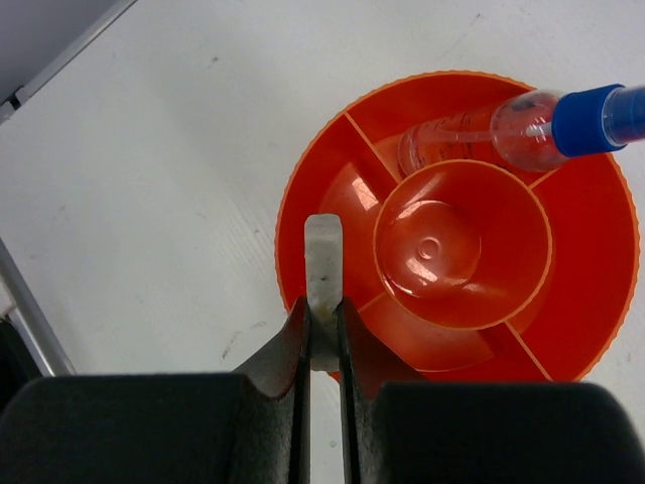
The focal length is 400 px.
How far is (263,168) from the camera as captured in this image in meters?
0.276

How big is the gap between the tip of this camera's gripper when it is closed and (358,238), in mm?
77

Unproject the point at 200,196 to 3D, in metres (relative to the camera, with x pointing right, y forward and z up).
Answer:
(-0.094, 0.284, 0.037)

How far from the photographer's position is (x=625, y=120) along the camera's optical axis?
126 mm

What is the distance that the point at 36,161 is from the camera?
0.312 metres

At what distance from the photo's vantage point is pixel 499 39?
248 millimetres

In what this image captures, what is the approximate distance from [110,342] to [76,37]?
9.53 inches

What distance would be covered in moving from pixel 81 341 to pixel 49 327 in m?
0.034

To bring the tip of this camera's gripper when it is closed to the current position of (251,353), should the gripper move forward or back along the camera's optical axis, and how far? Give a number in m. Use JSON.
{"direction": "back", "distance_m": 0.060}

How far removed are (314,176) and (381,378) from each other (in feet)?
0.436

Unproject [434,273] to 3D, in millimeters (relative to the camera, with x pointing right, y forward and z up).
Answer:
(54, 205, -13)

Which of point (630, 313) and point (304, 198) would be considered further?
point (630, 313)

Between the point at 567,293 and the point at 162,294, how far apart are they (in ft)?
0.837

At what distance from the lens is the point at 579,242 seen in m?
0.169

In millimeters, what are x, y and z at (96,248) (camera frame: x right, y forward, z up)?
(-179, 300, 0)

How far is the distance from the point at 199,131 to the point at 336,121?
0.508 ft

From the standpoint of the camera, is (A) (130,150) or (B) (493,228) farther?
(A) (130,150)

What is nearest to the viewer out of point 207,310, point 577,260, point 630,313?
point 577,260

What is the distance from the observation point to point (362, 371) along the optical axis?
79 millimetres

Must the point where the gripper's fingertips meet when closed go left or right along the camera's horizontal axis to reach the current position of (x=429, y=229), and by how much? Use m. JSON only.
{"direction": "right", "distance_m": 0.053}

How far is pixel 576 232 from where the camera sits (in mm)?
170

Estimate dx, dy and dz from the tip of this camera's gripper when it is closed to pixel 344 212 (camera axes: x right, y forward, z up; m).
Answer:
(0.009, 0.071, 0.038)

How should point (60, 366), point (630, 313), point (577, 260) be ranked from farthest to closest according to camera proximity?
point (60, 366)
point (630, 313)
point (577, 260)

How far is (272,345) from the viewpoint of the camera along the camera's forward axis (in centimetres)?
9.6

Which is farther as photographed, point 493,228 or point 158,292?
point 158,292

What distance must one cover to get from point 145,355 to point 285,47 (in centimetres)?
24.3

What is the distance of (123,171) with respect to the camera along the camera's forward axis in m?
0.297
